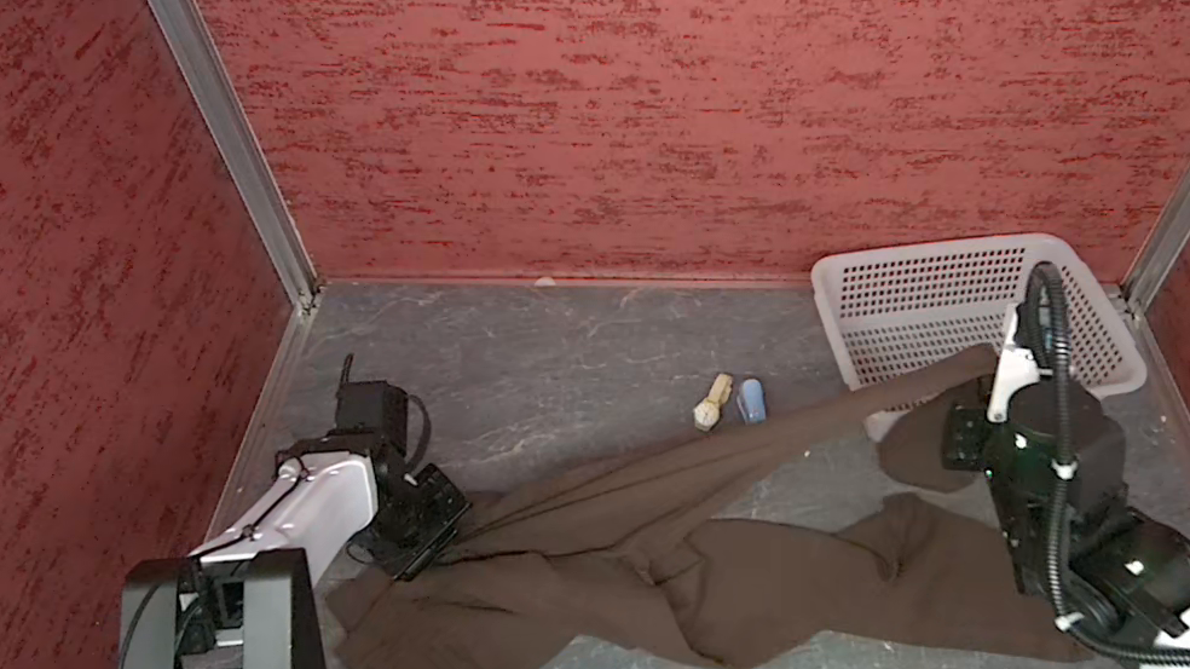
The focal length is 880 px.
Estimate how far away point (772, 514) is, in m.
1.016
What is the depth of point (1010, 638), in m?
0.922
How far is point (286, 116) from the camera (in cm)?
106.2
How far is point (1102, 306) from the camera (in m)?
1.092
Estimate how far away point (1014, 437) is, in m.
0.560
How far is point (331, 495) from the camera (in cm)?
61.4
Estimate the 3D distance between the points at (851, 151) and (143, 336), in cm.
82.8
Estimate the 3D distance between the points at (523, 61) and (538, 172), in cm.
15.9
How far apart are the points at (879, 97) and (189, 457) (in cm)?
90.7
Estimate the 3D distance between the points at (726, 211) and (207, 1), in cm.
64.4
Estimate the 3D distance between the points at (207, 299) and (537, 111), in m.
0.449
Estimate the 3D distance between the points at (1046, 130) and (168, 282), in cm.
103.4
